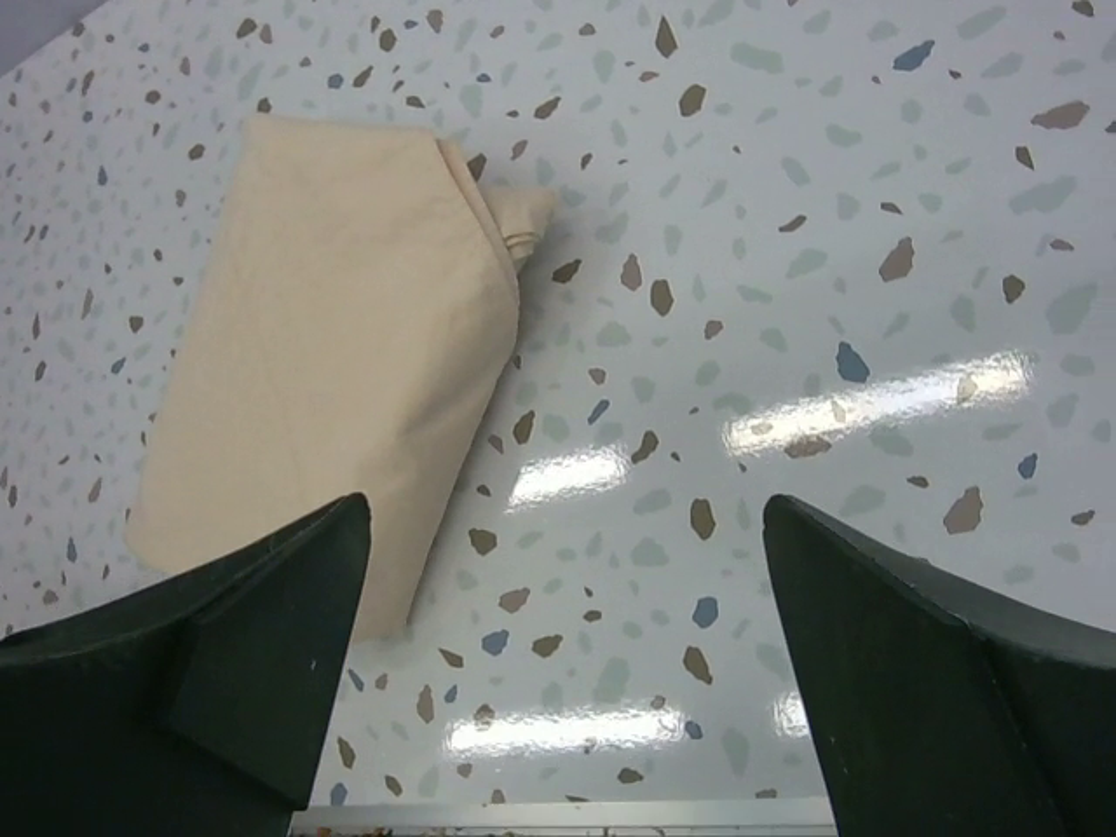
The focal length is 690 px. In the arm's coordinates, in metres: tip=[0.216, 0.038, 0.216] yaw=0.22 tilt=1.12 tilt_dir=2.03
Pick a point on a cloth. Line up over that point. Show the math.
Cloth: at (351, 335)
Going straight down, the gripper lands at: (751, 538)
Gap right in the picture: about -0.192 m
Gap up in the picture: about 0.107 m
Picture right, in the arm's axes = (cos(yaw), sin(yaw)) = (cos(0.22), sin(0.22)) = (0.976, 0.218)
Picture up, in the arm's axes = (-sin(yaw), cos(yaw)) = (-0.218, 0.976)
Move = gap right * picture right + gap up * picture up = -0.192 * (0.976, 0.218) + 0.107 * (-0.218, 0.976) = (-0.211, 0.063) m
Goal = tip + move = (0.216, 0.038) + (-0.211, 0.063) = (0.005, 0.101) m
Distance to move = sqrt((-0.211)^2 + 0.063^2) = 0.220 m
Lined up to begin with (within 0.02 m)? 0.220 >= 0.02, so no
